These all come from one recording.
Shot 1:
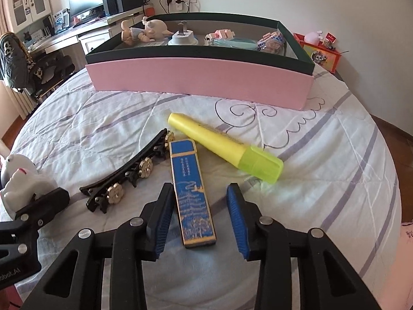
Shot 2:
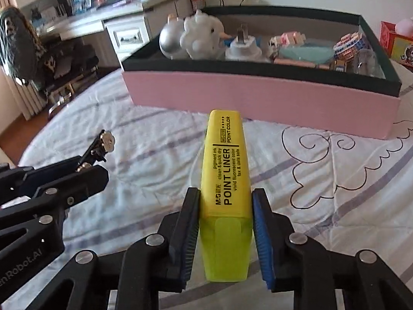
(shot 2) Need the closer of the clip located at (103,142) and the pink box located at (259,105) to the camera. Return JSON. {"answer": "clip"}
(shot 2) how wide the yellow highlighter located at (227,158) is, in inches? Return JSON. {"answer_in": 1}
